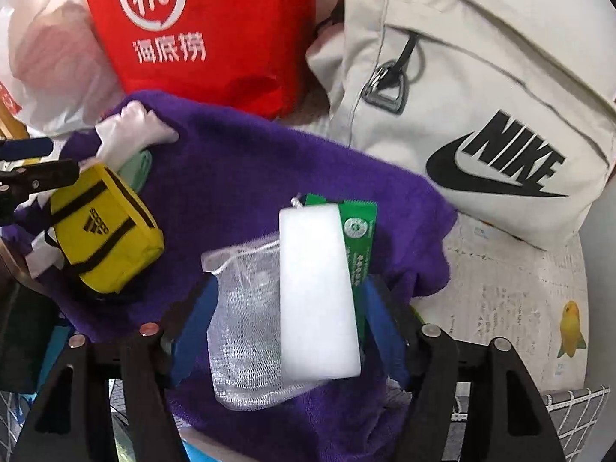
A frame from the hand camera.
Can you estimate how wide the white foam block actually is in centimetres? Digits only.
3.3

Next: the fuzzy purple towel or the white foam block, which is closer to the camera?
white foam block

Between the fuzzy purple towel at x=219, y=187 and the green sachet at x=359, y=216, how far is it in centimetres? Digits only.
11.5

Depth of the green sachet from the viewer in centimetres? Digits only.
19.3

